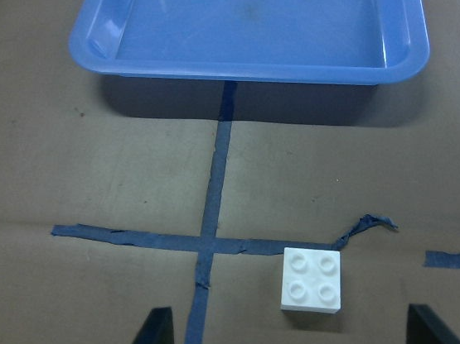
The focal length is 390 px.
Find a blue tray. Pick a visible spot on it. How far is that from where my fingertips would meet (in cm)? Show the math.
Where the fingertips would meet: pixel (287, 315), depth: about 16.0 cm
Blue tray: pixel (352, 31), depth: about 32.4 cm
Ahead = object depth - fingertip depth = 32.4 - 16.0 = 16.4 cm
Right of the fingertips: about 6.6 cm
Down from the fingertips: about -18.0 cm
Distance = sqrt(ahead^2 + right^2 + down^2) = sqrt(16.4^2 + 6.6^2 + (-18.0)^2) = 25.2 cm
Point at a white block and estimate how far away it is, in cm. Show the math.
Pixel: (312, 271)
Edges: (310, 310), (314, 249)
Apparent size = sqrt((314 - 310)^2 + (310 - 249)^2) = 61 px
Real size: about 3.3 cm
Distance = focal length * real size / apparent size = 390 * 3.3 / 61 = 21.1 cm
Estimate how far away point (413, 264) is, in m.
0.235
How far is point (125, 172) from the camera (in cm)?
26.9
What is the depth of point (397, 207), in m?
0.252
